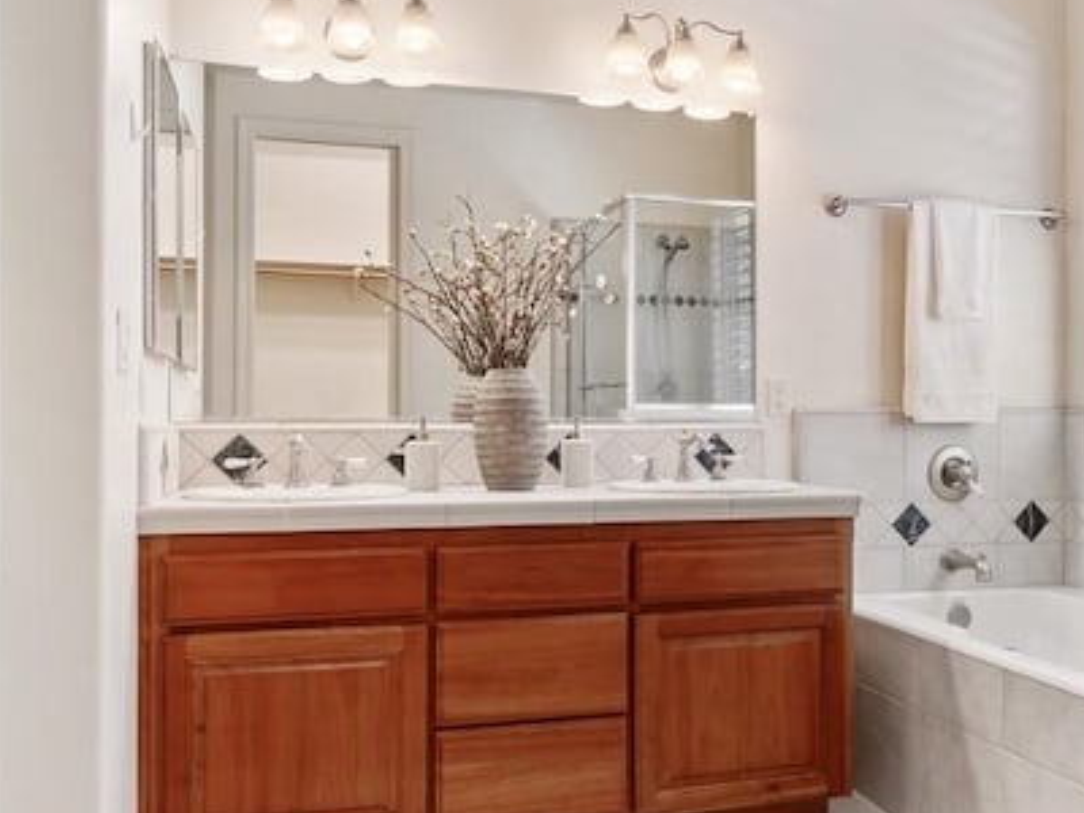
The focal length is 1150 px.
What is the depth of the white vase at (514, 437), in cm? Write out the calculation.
Edges: (509, 368), (509, 491)
True span ≈ 29.8 cm
Span in the image = 491 - 368 = 123 px
Distance from the camera = focal length · true span / span in the image = 1150 · 29.8 / 123 = 278.6 cm
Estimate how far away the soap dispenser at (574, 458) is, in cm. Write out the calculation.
Edges: (576, 420), (576, 487)
True span ≈ 17.4 cm
Span in the image = 487 - 420 = 67 px
Distance from the camera = focal length · true span / span in the image = 1150 · 17.4 / 67 = 298.7 cm
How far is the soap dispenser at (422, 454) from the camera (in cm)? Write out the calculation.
Edges: (425, 418), (424, 491)
True span ≈ 18.2 cm
Span in the image = √((425 - 424)² + (491 - 418)²) = 73 px
Distance from the camera = focal length · true span / span in the image = 1150 · 18.2 / 73 = 286.7 cm
